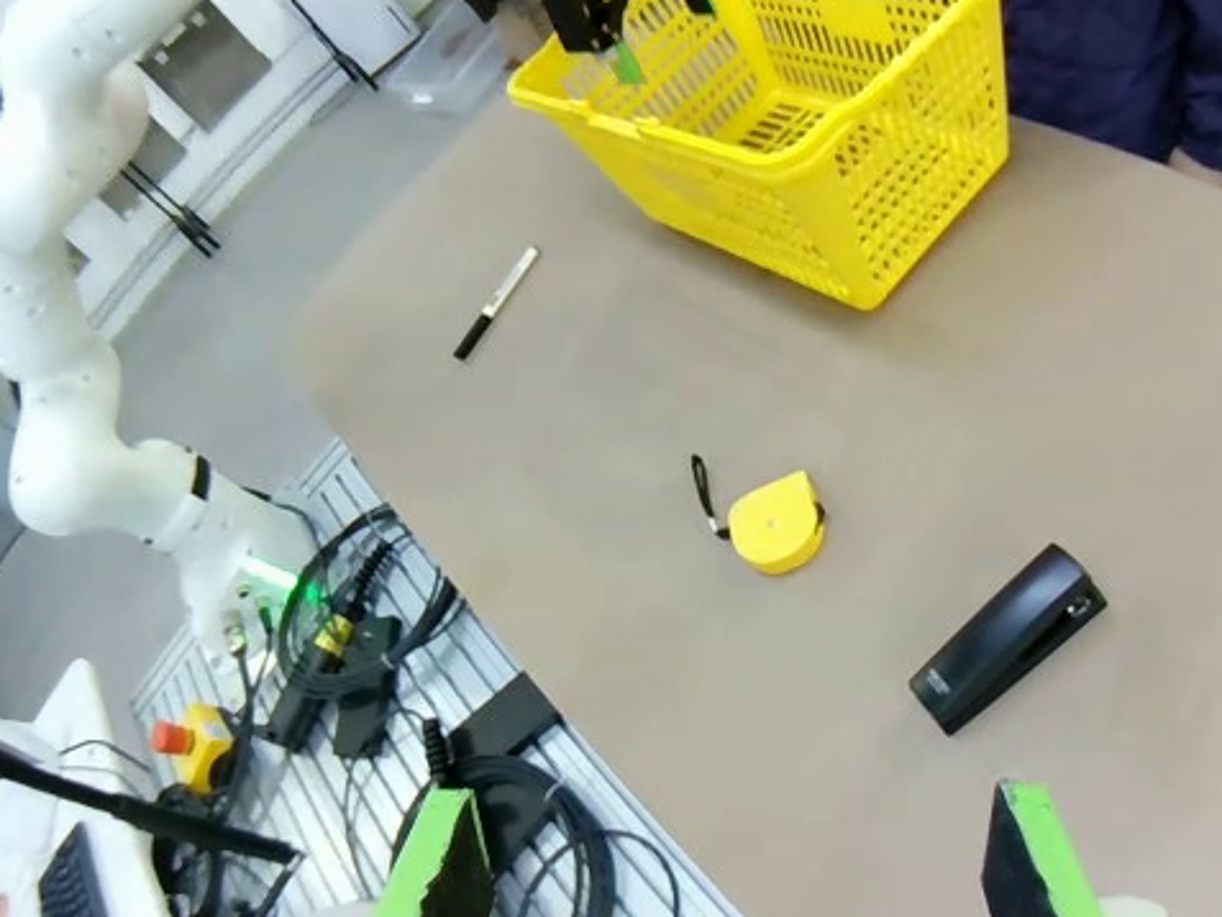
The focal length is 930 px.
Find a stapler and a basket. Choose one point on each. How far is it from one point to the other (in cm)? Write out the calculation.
Stapler: at (1049, 598), depth ≈ 46.8 cm
Basket: at (821, 154), depth ≈ 50.7 cm
Difference across the image ≈ 27.6 cm
Depth difference = 50.7 - 46.8 = 3.9 cm
Straight-line distance = √(difference across the image² + depth difference²) = √(27.6² + 3.9²) = 27.9 cm
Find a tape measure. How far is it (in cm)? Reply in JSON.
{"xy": [777, 521], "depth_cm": 59.5}
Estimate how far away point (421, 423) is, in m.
0.842
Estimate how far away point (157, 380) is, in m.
3.167
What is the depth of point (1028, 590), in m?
0.474
